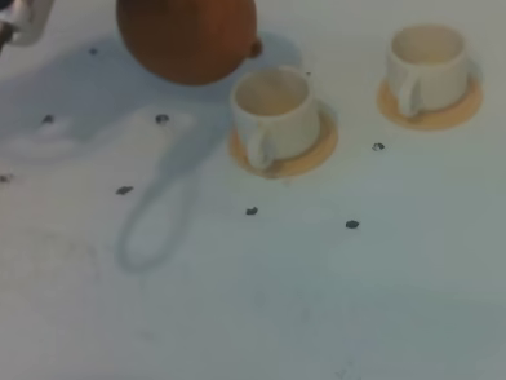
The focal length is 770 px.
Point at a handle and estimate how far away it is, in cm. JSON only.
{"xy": [408, 106], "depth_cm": 52.7}
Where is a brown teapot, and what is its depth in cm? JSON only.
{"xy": [187, 20], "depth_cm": 48.6}
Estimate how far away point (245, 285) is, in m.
0.458
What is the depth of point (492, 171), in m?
0.505
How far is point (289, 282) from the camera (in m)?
0.457
